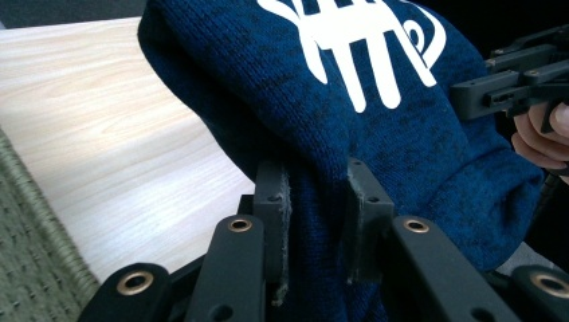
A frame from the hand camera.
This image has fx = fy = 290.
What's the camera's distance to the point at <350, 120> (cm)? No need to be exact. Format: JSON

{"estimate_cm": 10}

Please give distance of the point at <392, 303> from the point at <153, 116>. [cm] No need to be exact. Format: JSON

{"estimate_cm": 34}

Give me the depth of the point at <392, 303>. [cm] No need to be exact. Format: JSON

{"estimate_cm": 7}

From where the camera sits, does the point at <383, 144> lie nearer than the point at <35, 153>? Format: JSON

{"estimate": true}

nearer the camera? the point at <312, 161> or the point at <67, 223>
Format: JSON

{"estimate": "point at <312, 161>"}

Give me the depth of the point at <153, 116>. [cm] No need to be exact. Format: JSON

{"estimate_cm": 35}

